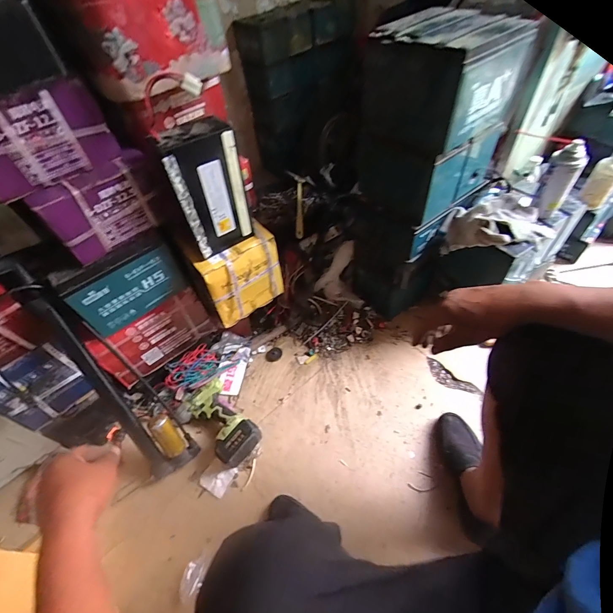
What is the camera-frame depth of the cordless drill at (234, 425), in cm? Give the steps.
Opposite edges: (195, 390), (249, 457)
Physical size parallel to the image plane ≈ 23.3 cm
Size in the image = √((249 - 195)² + (457 - 390)²) = 86 px
Focal length ≈ 320 px
Distance from the camera = focal length · physical size / size in the image = 320 · 23.3 / 86 = 86.7 cm
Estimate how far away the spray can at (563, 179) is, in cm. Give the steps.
Opposite edges: (584, 140), (538, 217)
Physical size parallel to the image plane ≈ 20.7 cm
Size in the image = √((584 - 538)² + (217 - 140)²) = 90 px
Distance from the camera = focal length · physical size / size in the image = 320 · 20.7 / 90 = 73.6 cm
